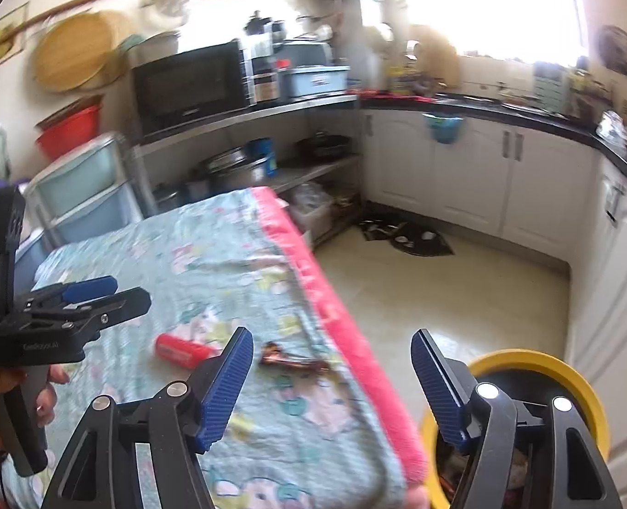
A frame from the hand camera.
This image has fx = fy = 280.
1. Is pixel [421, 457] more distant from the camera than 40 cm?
no
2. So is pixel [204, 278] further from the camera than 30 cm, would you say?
yes
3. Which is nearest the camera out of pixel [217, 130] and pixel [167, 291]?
pixel [167, 291]
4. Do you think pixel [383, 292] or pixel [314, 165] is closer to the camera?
pixel [383, 292]
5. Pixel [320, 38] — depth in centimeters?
about 125.7 cm
